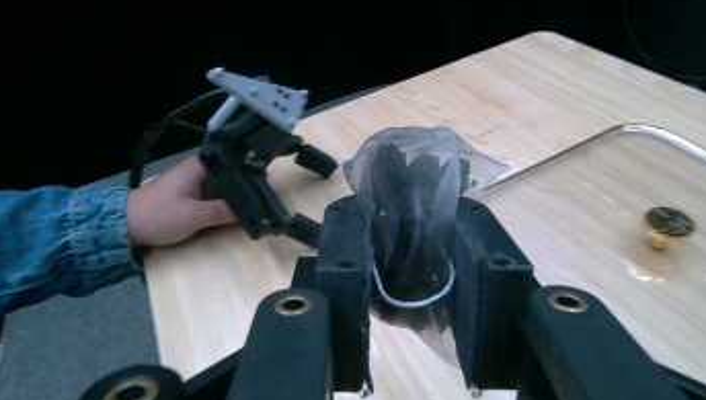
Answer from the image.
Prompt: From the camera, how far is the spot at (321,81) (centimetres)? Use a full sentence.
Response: Along the camera's viewing axis, the spot at (321,81) is 123.7 cm out.

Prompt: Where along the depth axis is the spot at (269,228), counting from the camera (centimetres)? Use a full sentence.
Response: The spot at (269,228) lies at roughly 35.0 cm from the camera.

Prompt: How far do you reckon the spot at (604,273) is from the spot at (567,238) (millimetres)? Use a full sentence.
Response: As the crow flies, the spot at (604,273) to the spot at (567,238) is 40 mm.

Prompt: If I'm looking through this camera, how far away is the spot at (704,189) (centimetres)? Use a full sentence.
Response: The camera sees the spot at (704,189) at a depth of 37.3 cm.

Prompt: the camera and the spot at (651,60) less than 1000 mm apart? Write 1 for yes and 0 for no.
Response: 0

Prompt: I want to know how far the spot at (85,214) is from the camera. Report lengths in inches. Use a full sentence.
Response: In camera coordinates, the spot at (85,214) has a depth of 14.4 in.

